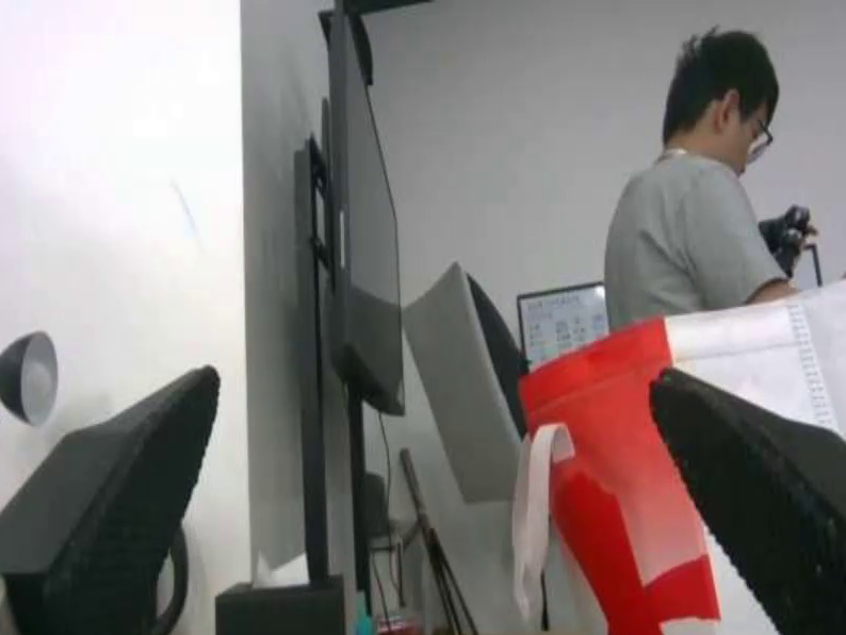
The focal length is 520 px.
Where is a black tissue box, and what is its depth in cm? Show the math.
Position in the image: (288, 627)
Opposite edges: (215, 630), (345, 620)
Apparent span = √((345 - 215)² + (630 - 620)²) = 130 px
True span ≈ 21.2 cm
Depth = focal length · true span / apparent span = 520 · 21.2 / 130 = 84.8 cm
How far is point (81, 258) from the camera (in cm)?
110.9
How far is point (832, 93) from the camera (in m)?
3.210
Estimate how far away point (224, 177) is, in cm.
108.3
